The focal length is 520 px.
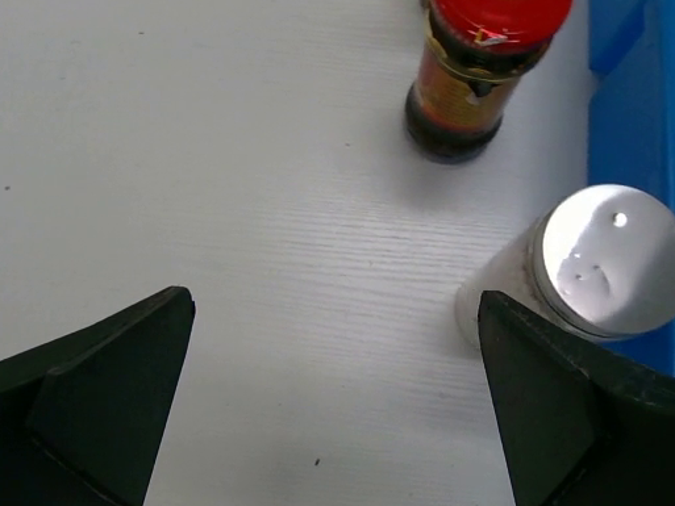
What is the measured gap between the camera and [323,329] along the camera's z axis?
0.329 metres

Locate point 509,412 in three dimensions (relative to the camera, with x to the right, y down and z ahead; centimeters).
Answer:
(4.0, 3.7, 12.0)

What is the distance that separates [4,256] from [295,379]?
21.0 centimetres

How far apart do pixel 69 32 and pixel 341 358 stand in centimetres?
31.5

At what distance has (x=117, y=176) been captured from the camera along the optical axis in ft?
1.169

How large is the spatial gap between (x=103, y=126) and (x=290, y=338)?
0.201 m

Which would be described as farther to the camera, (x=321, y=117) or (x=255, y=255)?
(x=321, y=117)

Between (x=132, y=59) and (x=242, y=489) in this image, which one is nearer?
(x=242, y=489)

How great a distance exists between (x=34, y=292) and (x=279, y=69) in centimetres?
22.5

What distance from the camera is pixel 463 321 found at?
31.3 cm

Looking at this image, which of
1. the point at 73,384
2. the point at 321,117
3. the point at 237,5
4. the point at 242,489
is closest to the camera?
the point at 73,384

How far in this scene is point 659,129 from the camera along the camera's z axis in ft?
0.802

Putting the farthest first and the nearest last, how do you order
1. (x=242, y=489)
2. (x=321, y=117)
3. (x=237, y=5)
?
(x=237, y=5) → (x=321, y=117) → (x=242, y=489)

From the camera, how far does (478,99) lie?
27.3 centimetres

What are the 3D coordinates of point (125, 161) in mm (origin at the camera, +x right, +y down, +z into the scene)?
(-147, -64, 359)

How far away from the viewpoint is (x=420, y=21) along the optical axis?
38.3 centimetres

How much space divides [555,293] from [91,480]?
0.153m

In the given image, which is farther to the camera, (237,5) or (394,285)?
(237,5)

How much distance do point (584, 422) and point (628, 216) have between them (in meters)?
0.134

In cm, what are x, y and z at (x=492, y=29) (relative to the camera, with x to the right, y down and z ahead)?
(6.9, -9.9, 22.5)

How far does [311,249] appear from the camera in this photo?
34.2cm

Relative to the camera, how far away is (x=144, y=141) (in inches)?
14.27

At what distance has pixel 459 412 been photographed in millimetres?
315
